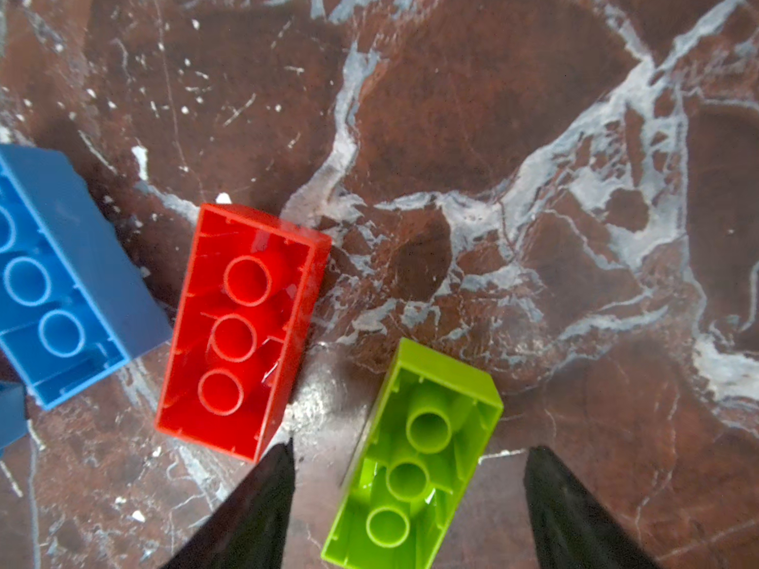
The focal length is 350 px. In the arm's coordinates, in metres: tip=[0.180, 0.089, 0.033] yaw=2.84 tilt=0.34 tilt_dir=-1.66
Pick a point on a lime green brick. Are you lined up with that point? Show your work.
Lime green brick: pixel (420, 421)
Spot straight below the gripper: (403, 444)
Offset right in the image ≈ 0.006 m
Offset up in the image ≈ 0.004 m
Image right, in the arm's axes = (cos(yaw), sin(yaw)) = (cos(2.84), sin(2.84)) = (-0.955, 0.297)
Image up, in the arm's axes = (-sin(yaw), cos(yaw)) = (-0.297, -0.955)
Move = offset right · image right + offset up · image up = 0.006 · (-0.955, 0.297) + 0.004 · (-0.297, -0.955) = (-0.007, -0.002) m
New position = tip + move = (0.180, 0.089) + (-0.007, -0.002) = (0.173, 0.087) m
Length of the move = √((-0.007)² + (-0.002)²) = 0.007 m
Lined up (within 0.02 m)? 0.007 < 0.02, so yes
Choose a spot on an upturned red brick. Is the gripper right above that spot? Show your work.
Upturned red brick: pixel (244, 326)
Spot straight below the gripper: (403, 444)
Offset right in the image ≈ -0.046 m
Offset up in the image ≈ 0.032 m
Image right, in the arm's axes = (cos(yaw), sin(yaw)) = (cos(2.84), sin(2.84)) = (-0.955, 0.297)
Image up, in the arm's axes = (-sin(yaw), cos(yaw)) = (-0.297, -0.955)
Move = offset right · image right + offset up · image up = -0.046 · (-0.955, 0.297) + 0.032 · (-0.297, -0.955) = (0.034, -0.044) m
New position = tip + move = (0.180, 0.089) + (0.034, -0.044) = (0.214, 0.045) m
Length of the move = √(0.034² + (-0.044)²) = 0.056 m
Lined up (within 0.02 m)? 0.056 ≥ 0.02, so no
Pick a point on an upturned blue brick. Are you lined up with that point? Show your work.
Upturned blue brick: pixel (39, 277)
Spot straight below the gripper: (403, 444)
Offset right in the image ≈ -0.105 m
Offset up in the image ≈ 0.045 m
Image right, in the arm's axes = (cos(yaw), sin(yaw)) = (cos(2.84), sin(2.84)) = (-0.955, 0.297)
Image up, in the arm's axes = (-sin(yaw), cos(yaw)) = (-0.297, -0.955)
Move = offset right · image right + offset up · image up = -0.105 · (-0.955, 0.297) + 0.045 · (-0.297, -0.955) = (0.087, -0.074) m
New position = tip + move = (0.180, 0.089) + (0.087, -0.074) = (0.267, 0.015) m
Length of the move = √(0.087² + (-0.074)²) = 0.114 m
Lined up (within 0.02 m)? 0.114 ≥ 0.02, so no
